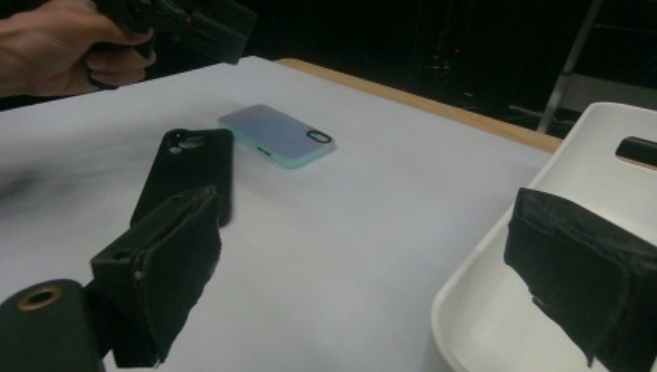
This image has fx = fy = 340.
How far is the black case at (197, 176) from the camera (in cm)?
31.9
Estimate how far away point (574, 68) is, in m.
1.391
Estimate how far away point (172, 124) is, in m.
0.423
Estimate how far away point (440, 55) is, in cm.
189.3
